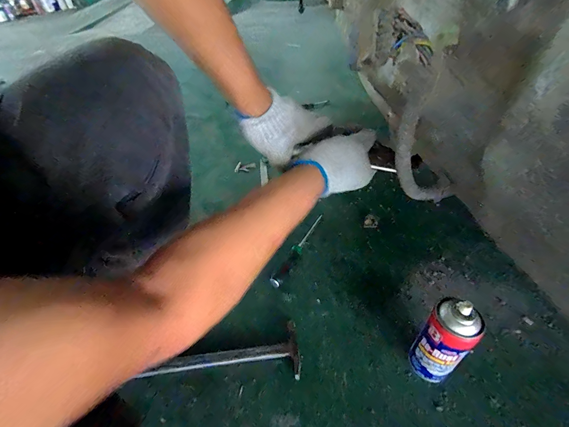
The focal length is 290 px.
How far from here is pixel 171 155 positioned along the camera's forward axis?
38.2 centimetres

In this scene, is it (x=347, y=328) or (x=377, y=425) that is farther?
(x=347, y=328)

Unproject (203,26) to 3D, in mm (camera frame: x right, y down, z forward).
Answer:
(-89, -205, 315)

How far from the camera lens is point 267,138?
37.8 centimetres

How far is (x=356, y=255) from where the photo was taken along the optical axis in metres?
0.689

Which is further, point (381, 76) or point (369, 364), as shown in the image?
point (369, 364)

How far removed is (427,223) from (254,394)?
21.46 inches

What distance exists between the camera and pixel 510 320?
54.8 centimetres

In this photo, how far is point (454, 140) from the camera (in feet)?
0.796

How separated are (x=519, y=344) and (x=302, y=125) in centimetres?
54.9

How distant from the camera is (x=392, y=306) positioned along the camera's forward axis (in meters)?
0.595

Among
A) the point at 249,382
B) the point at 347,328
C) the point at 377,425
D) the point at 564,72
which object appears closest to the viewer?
the point at 564,72

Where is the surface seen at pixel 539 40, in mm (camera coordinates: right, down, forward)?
(144, -98, 163)

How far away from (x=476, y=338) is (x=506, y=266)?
0.306 m

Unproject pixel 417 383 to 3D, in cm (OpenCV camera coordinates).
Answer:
(22.4, 28.7, 48.5)

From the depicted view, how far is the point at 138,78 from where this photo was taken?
344mm

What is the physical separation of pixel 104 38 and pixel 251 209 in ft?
0.814

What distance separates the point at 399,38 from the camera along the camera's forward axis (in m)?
0.185

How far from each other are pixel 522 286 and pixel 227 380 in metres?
0.598

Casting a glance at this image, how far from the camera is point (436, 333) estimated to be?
0.407 meters

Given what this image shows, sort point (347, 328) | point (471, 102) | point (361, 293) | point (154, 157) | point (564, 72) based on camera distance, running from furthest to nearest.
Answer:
point (361, 293), point (347, 328), point (154, 157), point (471, 102), point (564, 72)

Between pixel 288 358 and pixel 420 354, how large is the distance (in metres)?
0.219

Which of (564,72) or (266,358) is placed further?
(266,358)
